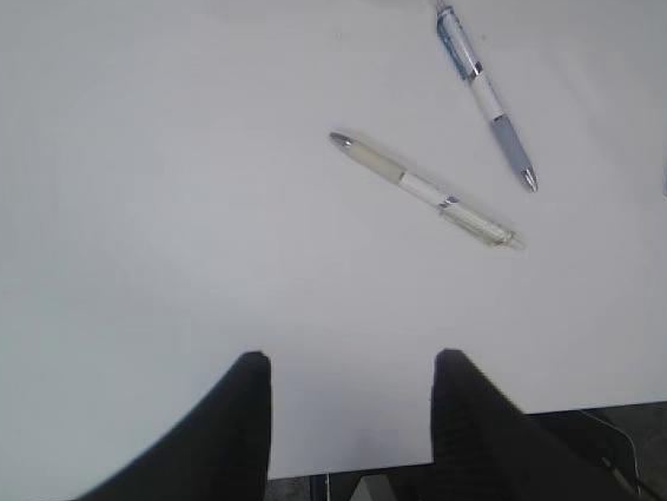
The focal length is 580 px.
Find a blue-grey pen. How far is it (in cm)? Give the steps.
Pixel: (450, 30)
Endpoints: (434, 1), (535, 192)
Span in the image = sqrt((535 - 434)**2 + (192 - 1)**2) = 216 px
Real span ~ 14.7 cm
Distance from the camera = focal length * real span / span in the image = 580 * 14.7 / 216 = 39.5 cm
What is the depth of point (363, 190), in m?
0.38
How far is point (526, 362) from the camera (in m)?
0.38
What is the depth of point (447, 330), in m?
0.38
